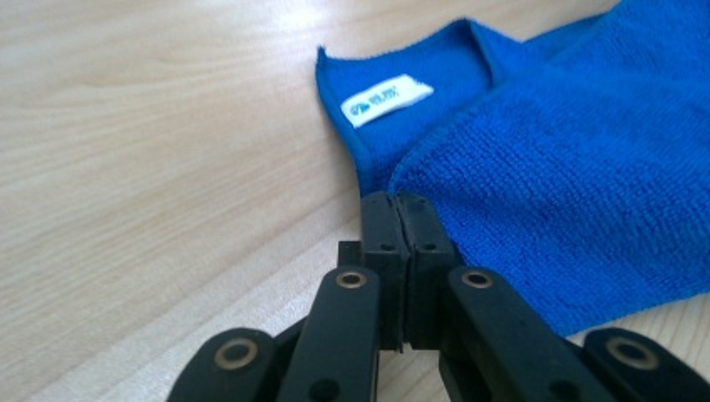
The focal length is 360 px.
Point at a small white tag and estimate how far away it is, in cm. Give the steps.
Location: (397, 92)
Edges: (345, 114), (421, 83)
Size in pixels = sqrt((421 - 345)^2 + (114 - 83)^2) = 82 px
Actual size: about 3.5 cm
Depth = focal length * actual size / size in pixels = 360 * 3.5 / 82 = 15.4 cm
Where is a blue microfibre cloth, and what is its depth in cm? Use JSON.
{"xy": [551, 148], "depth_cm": 13.1}
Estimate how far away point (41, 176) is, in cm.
12.5
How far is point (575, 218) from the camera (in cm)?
10.7
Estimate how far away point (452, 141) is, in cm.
11.0
